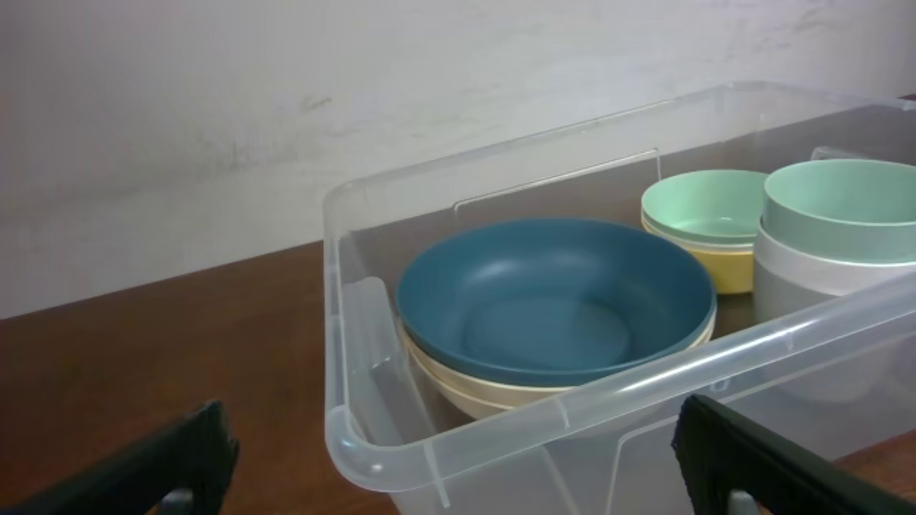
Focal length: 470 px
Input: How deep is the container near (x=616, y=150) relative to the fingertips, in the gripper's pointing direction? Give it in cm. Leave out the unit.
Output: 33.7
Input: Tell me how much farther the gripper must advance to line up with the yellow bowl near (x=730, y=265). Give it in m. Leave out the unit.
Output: 0.227
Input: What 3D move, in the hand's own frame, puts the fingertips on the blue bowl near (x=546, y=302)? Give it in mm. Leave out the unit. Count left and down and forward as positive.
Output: (-68, 122, 246)
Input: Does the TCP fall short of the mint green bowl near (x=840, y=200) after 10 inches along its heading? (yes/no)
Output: No
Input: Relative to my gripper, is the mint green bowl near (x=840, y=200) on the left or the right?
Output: right
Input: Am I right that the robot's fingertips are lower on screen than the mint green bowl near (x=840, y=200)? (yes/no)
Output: Yes
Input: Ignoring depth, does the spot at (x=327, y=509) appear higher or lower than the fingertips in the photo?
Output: Lower
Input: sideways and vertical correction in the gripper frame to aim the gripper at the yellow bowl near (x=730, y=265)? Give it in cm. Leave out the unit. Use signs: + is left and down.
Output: (-19.6, 7.9)
